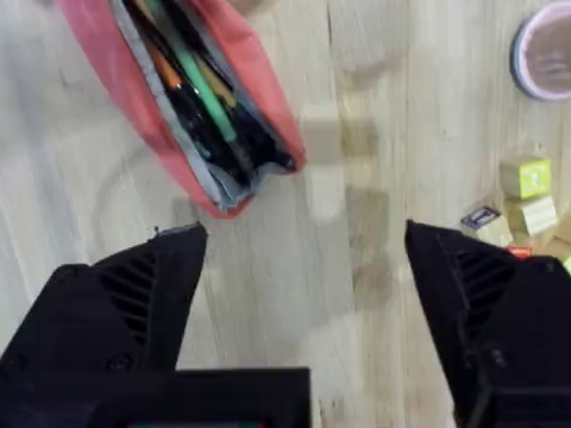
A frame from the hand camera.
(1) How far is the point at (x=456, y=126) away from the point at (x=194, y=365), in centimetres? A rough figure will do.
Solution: 33 centimetres
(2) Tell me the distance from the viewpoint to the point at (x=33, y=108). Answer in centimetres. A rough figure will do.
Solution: 34 centimetres
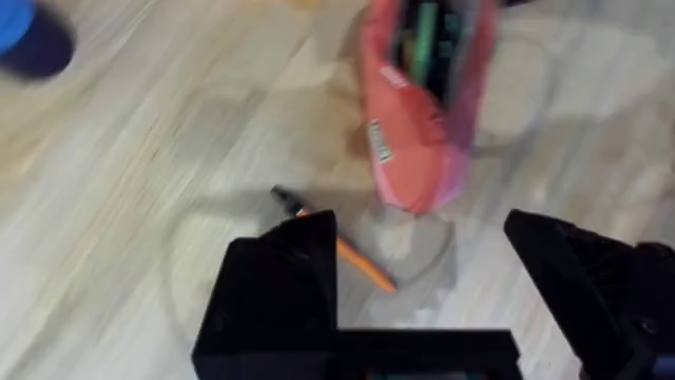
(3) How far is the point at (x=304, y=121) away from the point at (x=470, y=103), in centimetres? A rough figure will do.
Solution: 15 centimetres
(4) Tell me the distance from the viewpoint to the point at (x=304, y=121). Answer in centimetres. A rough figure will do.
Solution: 37 centimetres
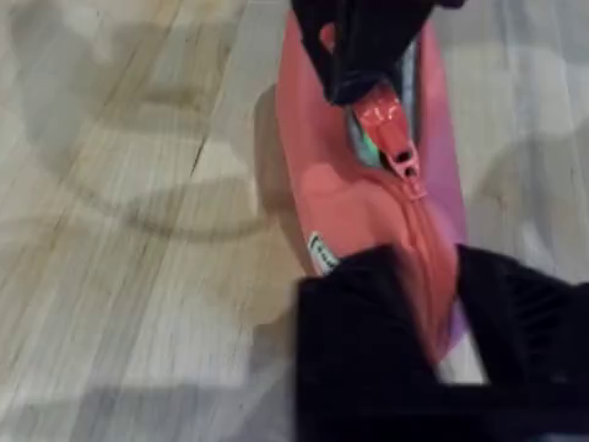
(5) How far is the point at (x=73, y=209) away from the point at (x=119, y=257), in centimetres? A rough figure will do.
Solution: 4 centimetres
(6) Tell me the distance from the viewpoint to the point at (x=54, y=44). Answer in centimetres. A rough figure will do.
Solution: 31 centimetres
